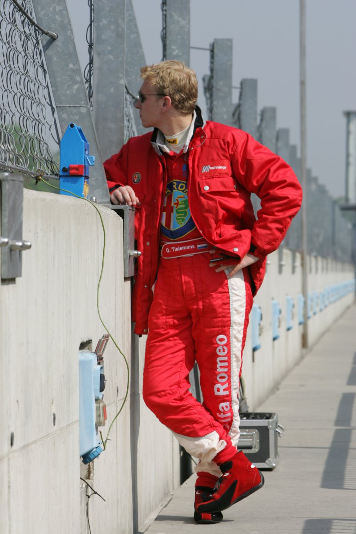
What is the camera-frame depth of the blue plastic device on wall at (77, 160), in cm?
761.9
